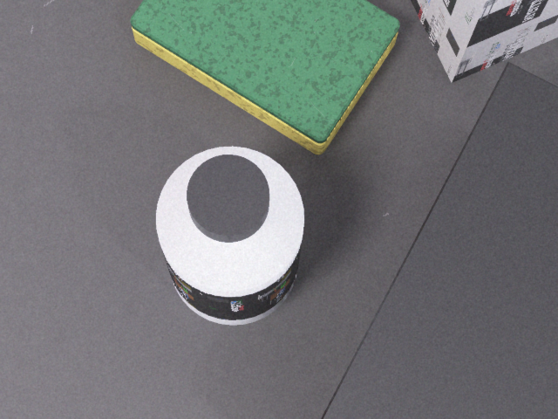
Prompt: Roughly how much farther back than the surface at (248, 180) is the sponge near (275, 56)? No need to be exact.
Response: 5 in.

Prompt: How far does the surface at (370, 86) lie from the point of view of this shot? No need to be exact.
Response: 26 in.

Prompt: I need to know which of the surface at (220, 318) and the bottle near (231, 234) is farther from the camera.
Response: The surface at (220, 318).

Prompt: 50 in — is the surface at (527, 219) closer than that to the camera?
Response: Yes.

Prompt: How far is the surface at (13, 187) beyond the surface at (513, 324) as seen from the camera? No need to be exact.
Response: 4 in.

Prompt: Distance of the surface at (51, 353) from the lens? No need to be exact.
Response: 25 in.

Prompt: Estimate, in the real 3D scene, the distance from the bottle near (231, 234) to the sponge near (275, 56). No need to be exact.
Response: 6 in.

